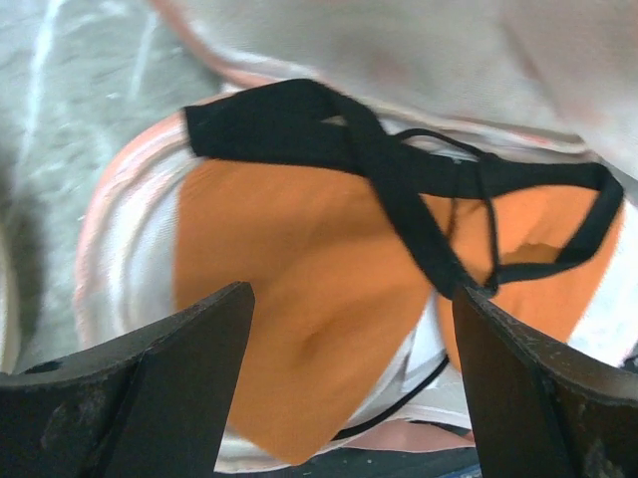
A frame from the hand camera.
Question: Sideways direction to move the gripper away from the orange fabric at <287, 229>?
Answer: Right.

Question: In this image, should the gripper shift left or right to widen the gap between itself and the laundry bag at <266, 191>?
Answer: Right.

Question: Does pushing the gripper 9 cm ahead make its fingertips overshoot the laundry bag at <266, 191>? Reply YES or NO.
Answer: YES.

